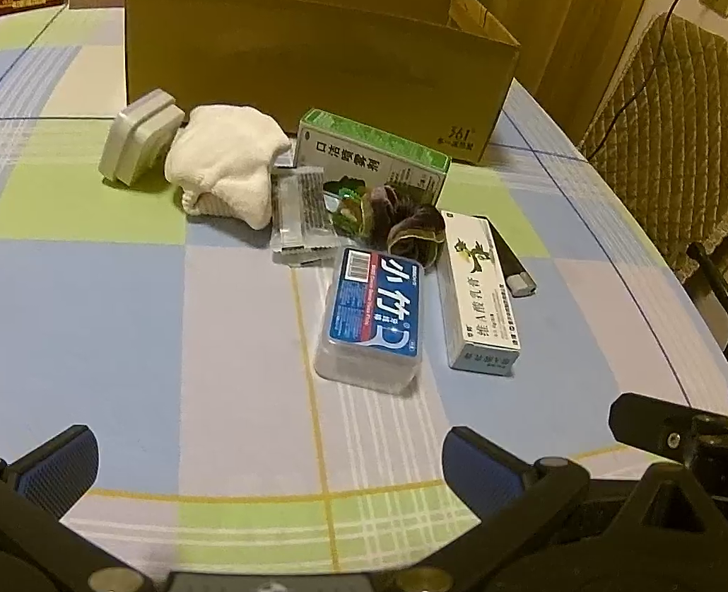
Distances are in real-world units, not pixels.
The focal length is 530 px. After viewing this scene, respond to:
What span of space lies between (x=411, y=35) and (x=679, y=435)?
357mm

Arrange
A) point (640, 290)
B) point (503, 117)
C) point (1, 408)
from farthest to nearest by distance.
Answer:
point (503, 117) → point (640, 290) → point (1, 408)

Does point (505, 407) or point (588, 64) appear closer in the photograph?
point (505, 407)

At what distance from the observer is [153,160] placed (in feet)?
1.193

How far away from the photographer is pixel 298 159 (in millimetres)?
399

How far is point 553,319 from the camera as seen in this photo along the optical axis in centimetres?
37.7

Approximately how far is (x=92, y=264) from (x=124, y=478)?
0.150 metres

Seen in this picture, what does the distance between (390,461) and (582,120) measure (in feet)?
3.763

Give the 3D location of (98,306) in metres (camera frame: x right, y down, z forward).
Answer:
(-0.155, 0.006, 0.283)

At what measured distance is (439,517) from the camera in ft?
0.824

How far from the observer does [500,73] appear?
16.87 inches

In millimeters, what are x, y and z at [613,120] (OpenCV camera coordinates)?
(543, -365, 994)

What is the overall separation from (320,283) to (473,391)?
0.393 feet

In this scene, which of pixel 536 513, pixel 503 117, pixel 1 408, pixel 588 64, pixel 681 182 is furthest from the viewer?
pixel 588 64

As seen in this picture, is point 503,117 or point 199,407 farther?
point 503,117

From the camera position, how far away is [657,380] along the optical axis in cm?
36.4

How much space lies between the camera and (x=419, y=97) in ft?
1.451

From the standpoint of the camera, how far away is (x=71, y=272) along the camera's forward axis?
295 millimetres

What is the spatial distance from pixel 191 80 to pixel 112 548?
36.4cm

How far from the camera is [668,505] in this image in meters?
0.080

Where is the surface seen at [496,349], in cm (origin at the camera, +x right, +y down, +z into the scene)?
(7.9, 3.1, 30.6)

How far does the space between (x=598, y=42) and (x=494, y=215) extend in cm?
83.6

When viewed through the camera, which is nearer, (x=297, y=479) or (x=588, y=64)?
(x=297, y=479)
